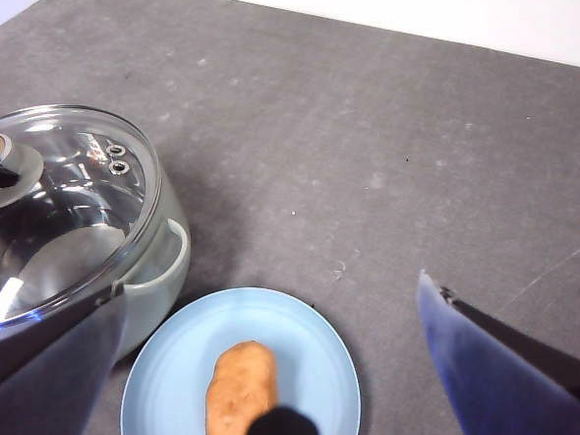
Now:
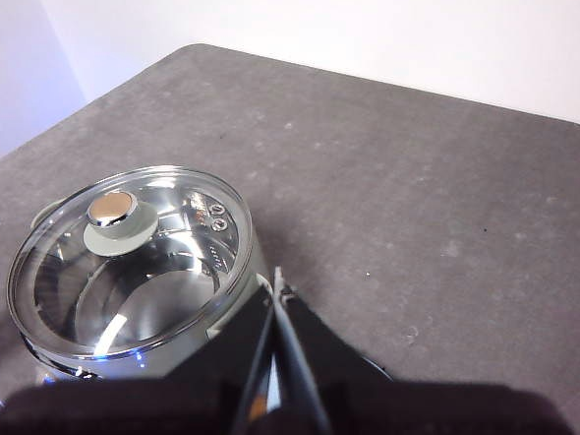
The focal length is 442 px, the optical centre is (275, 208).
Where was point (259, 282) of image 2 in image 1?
[171, 228]
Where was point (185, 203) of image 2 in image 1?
[79, 149]
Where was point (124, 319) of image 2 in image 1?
[20, 282]
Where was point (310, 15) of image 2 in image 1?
out of view
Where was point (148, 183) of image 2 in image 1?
[31, 127]
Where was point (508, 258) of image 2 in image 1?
[430, 185]
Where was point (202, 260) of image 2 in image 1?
[107, 211]
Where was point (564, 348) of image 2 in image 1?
[485, 268]
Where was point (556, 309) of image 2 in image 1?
[477, 231]
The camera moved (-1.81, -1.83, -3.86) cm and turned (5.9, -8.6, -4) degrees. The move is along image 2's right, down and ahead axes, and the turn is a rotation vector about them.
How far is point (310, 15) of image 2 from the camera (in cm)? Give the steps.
Match in image 1: out of view, so can't triangulate
Depth by eye ~ 87.0 cm
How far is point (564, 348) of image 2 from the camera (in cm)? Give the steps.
Match in image 1: (485, 268)
Lens distortion: small
Corrected for the turn = (485, 268) rotated by (-5.9, 8.6, 4) degrees = (572, 342)
Shift in x = 572 - 564 = 8 px, too small to triangulate
Depth by eye ~ 45.1 cm
